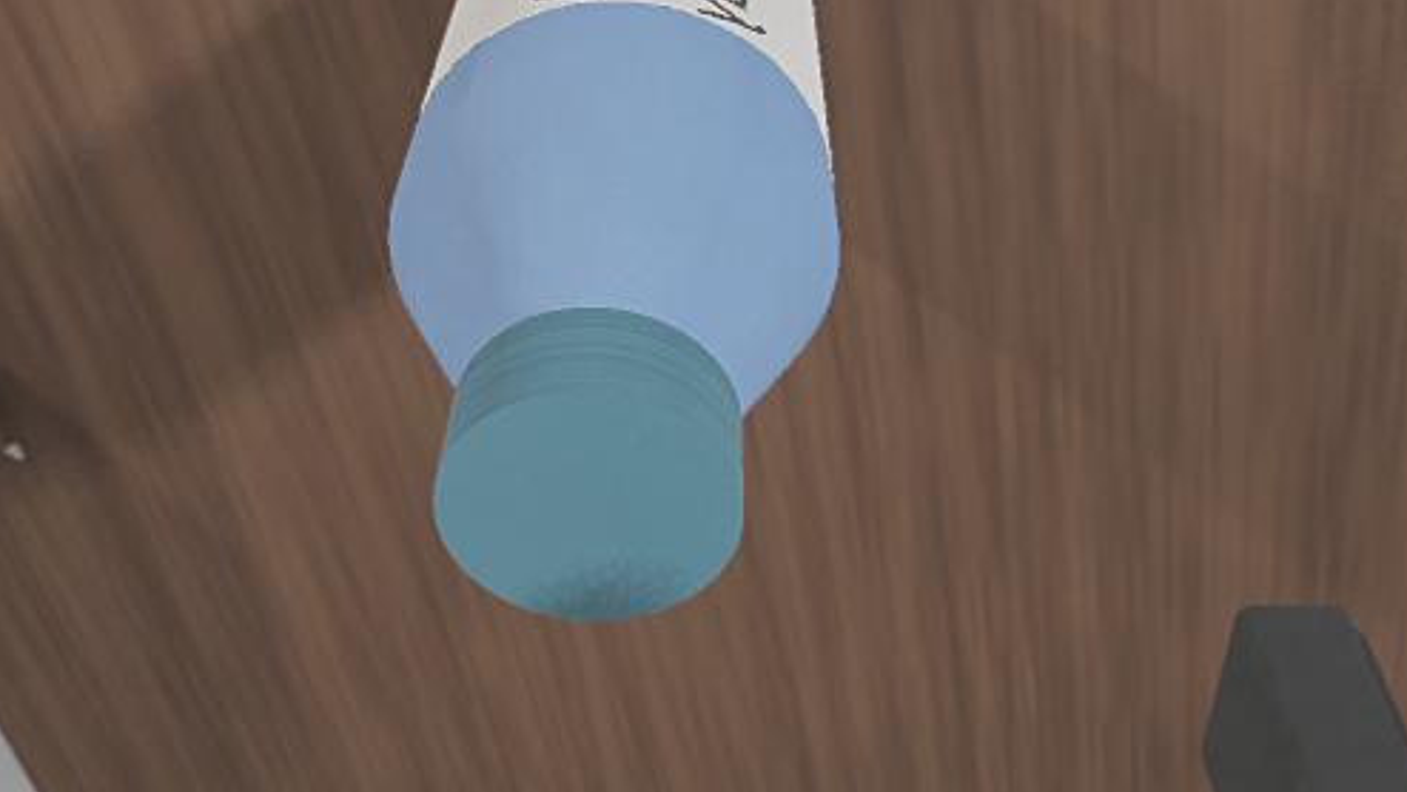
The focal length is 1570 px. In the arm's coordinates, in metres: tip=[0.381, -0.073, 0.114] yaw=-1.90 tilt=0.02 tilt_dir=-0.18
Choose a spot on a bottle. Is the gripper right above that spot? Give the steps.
Bottle: pixel (619, 200)
Spot straight below the gripper: (614, 180)
Offset right in the image ≈ 0.000 m
Offset up in the image ≈ -0.001 m
Image right, in the arm's axes = (cos(yaw), sin(yaw)) = (cos(-1.90), sin(-1.90)) = (-0.323, -0.946)
Image up, in the arm's axes = (-sin(yaw), cos(yaw)) = (0.946, -0.323)
Move = offset right × image right + offset up × image up = 0.000 × (-0.323, -0.946) + (-0.001) × (0.946, -0.323) = (-0.001, 0.000) m
Goal = tip + move = (0.381, -0.073) + (-0.001, 0.000) = (0.380, -0.073) m
Length of the move = √((-0.001)² + 0.000²) = 0.001 m
Lined up (within 0.02 m)? 0.001 < 0.02, so yes
